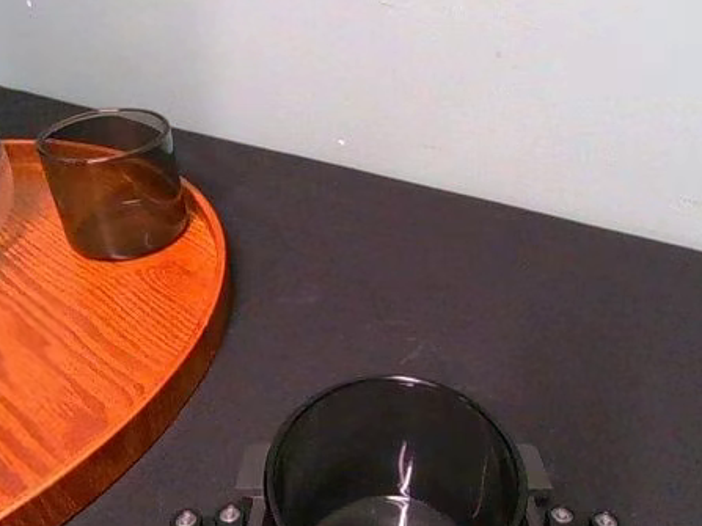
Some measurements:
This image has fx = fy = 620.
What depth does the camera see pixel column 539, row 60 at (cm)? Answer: Roughly 34.0 centimetres.
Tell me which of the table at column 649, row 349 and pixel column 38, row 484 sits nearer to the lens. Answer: Pixel column 38, row 484.
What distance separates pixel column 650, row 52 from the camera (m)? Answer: Roughly 0.311 metres.
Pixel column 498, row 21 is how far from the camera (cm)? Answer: Roughly 34.1 centimetres.
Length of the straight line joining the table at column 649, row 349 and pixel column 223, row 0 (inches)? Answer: Roughly 13.5 inches.
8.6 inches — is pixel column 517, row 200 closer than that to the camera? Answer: Nope.
